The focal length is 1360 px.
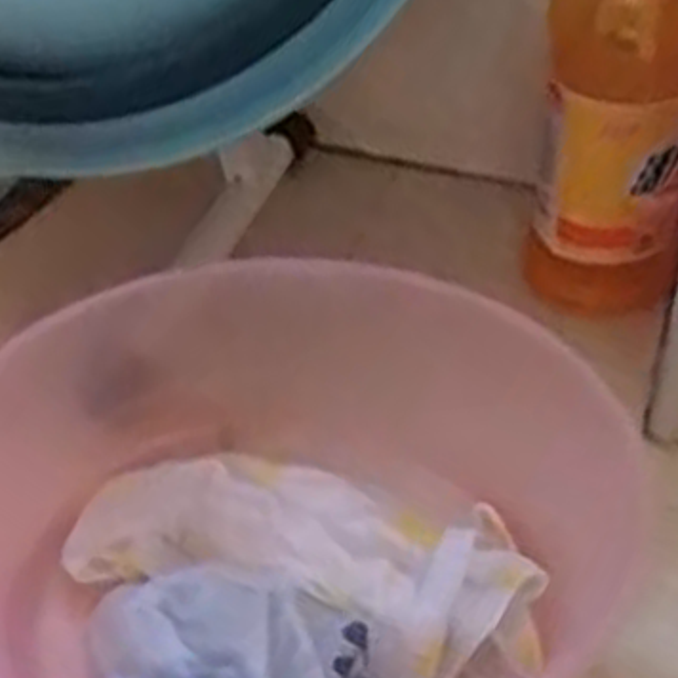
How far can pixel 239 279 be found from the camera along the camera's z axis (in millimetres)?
666

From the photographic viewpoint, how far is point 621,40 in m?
0.711

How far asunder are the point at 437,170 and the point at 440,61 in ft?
0.233

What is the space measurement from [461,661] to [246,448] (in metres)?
0.171

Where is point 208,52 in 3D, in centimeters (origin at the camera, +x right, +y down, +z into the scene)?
(-6.1, -13.5, 65.7)

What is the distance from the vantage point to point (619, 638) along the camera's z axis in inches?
23.78

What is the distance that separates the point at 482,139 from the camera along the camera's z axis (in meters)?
0.889

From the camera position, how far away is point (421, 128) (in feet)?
3.029

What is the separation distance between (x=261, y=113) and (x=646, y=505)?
0.841ft

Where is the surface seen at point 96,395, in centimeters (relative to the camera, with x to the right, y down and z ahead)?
(-12.2, 2.9, 69.0)

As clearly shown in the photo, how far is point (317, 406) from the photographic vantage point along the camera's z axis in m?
0.664

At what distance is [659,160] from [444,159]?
20.9 centimetres

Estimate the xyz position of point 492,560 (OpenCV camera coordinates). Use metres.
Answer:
(0.067, 0.098, 0.594)

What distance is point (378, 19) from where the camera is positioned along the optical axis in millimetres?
661

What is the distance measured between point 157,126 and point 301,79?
72 millimetres

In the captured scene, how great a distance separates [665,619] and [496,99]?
38.2 centimetres

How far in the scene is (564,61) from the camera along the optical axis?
30.24 inches

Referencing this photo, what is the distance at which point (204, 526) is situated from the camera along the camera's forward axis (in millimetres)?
614
